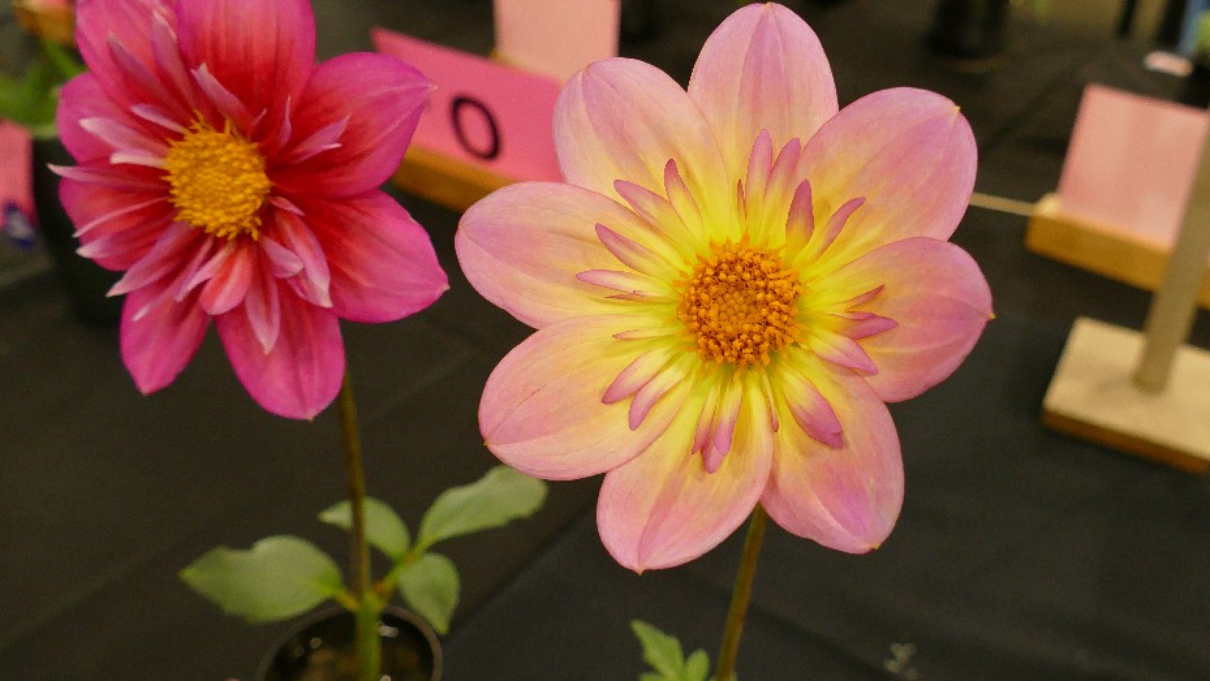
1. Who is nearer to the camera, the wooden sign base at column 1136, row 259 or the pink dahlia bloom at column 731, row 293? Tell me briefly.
The pink dahlia bloom is in front.
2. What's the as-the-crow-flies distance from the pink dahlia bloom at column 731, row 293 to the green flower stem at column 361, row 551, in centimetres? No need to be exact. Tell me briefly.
15 centimeters
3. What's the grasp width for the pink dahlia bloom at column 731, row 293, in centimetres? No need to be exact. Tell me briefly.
Around 11 centimeters across.
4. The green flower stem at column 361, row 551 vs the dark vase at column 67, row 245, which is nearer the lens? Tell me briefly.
That's the green flower stem.
